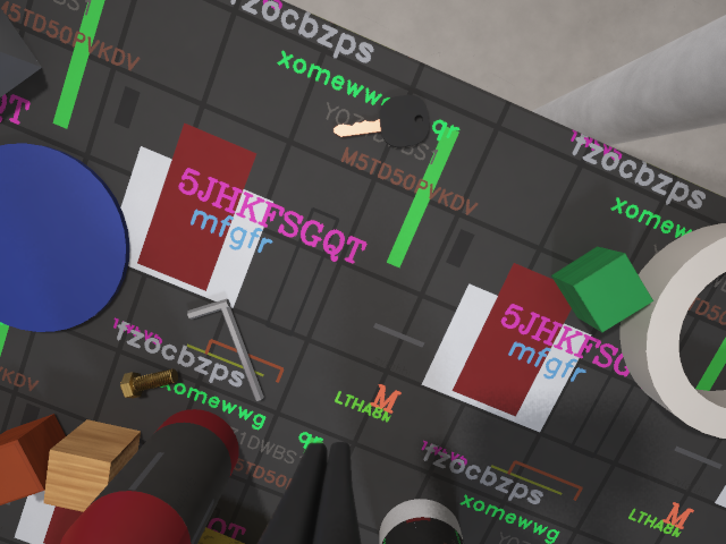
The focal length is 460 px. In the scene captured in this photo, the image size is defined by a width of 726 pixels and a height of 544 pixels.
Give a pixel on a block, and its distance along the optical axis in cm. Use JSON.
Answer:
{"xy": [602, 288], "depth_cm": 21.4}

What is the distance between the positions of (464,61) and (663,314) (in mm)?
881

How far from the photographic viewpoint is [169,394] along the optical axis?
0.256m

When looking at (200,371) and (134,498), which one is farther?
(200,371)

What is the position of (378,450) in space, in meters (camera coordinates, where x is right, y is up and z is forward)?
(0.009, -0.101, 0.260)

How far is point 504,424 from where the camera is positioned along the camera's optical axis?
0.256 metres

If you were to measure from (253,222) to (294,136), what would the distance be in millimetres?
48

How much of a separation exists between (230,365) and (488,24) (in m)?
0.959

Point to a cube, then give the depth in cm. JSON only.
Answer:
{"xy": [87, 462], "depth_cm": 23.0}

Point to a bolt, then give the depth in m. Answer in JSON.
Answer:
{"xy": [146, 382], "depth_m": 0.245}

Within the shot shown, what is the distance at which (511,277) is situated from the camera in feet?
0.792

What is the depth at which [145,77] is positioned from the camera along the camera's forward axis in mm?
227

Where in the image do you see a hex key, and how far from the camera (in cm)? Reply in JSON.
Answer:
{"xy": [235, 337], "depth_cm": 24.5}

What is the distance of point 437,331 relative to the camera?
0.811ft

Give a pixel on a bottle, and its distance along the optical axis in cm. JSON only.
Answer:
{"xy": [163, 486], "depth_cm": 19.4}

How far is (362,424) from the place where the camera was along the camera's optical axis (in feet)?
0.843

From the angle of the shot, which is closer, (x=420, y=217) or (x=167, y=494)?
(x=167, y=494)

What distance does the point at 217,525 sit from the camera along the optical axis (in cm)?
26.9

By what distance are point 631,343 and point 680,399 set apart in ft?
0.109

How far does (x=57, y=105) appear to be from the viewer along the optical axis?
0.230 meters

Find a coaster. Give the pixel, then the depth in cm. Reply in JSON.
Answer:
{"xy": [57, 239], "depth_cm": 23.7}

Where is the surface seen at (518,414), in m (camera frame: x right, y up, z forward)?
(0.086, -0.079, 0.255)

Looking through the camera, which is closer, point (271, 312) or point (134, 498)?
point (134, 498)
